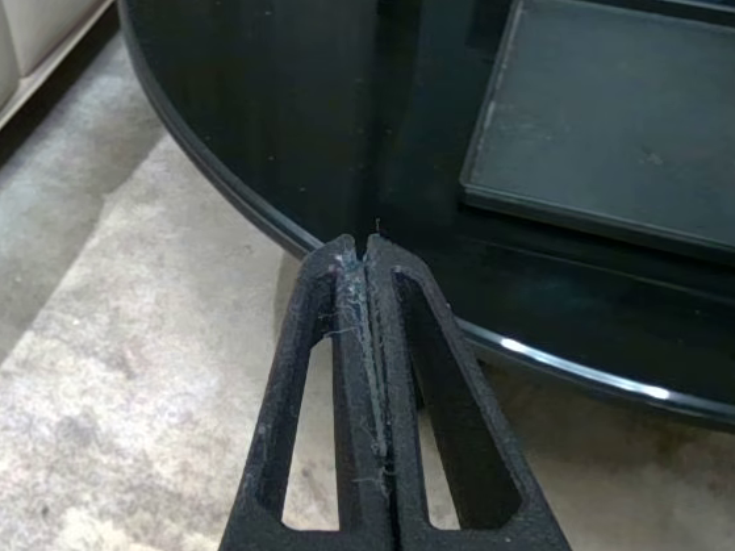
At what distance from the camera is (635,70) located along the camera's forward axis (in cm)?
60.4

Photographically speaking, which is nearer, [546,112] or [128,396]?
[546,112]

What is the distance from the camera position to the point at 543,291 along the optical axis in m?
0.470

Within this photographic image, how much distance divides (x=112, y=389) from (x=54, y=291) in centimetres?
17.2

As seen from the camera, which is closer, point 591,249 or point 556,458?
point 591,249

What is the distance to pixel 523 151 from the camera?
541 mm

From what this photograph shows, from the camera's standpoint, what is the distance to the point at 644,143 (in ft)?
1.813

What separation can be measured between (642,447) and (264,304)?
17.40 inches

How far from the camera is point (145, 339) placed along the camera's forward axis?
0.963 meters

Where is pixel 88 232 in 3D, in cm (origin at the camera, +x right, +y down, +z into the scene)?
(-35.8, -5.4, 107.0)

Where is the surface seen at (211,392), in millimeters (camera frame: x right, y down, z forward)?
(-173, 130, 922)

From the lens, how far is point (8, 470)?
0.833m

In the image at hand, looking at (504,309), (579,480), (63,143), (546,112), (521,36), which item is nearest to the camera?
(504,309)

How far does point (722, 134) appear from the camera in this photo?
22.16 inches

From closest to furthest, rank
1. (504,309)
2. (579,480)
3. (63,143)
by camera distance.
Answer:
(504,309), (579,480), (63,143)

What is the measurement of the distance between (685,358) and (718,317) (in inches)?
1.44

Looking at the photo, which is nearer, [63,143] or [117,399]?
[117,399]

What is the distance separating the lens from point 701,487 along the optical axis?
88.1 centimetres

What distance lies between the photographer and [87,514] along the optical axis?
2.646 feet

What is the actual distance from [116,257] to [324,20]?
1.716 feet

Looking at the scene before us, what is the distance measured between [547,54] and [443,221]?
0.597 feet

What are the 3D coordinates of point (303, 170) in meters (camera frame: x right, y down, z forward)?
(-0.041, -0.063, 0.526)

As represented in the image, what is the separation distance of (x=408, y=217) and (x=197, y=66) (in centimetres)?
20.0
